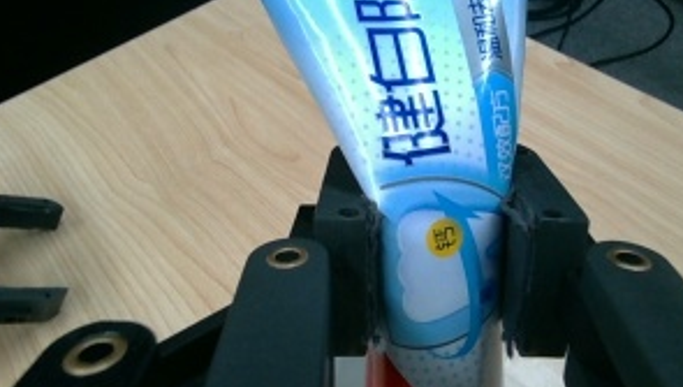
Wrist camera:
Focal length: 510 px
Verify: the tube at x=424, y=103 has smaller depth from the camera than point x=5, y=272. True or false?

true

